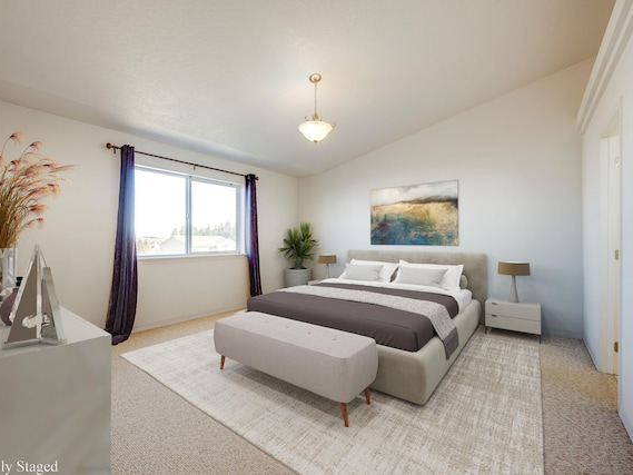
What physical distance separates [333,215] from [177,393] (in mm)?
4171

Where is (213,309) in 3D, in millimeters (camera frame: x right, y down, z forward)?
(-1704, 1191, 4814)

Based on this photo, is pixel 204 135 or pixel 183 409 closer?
pixel 183 409

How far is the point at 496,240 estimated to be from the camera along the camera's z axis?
164 inches

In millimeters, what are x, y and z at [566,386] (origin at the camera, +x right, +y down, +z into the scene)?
(2125, 1268, 2519)

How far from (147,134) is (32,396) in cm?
384

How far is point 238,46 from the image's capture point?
8.67 ft

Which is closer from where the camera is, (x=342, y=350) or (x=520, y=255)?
(x=342, y=350)

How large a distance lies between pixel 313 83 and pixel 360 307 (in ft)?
8.23

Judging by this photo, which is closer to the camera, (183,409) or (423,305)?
(183,409)

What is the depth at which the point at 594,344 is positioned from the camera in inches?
117

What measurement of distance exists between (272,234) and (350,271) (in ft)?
6.36

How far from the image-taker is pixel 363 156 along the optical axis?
5.51 metres

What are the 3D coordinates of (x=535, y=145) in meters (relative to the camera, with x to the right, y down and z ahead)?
(2.89, -1.22, 3.91)

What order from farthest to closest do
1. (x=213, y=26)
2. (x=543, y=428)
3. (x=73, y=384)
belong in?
(x=213, y=26) > (x=543, y=428) > (x=73, y=384)

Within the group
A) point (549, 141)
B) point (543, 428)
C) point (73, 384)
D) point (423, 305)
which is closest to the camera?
point (73, 384)

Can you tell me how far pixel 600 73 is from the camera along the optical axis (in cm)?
238

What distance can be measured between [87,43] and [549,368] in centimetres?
502

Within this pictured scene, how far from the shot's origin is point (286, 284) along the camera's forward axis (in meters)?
5.99

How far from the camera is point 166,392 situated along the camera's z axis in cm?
242

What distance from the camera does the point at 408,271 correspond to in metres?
4.20

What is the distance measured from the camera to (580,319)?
3676 mm

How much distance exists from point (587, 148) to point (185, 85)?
174 inches
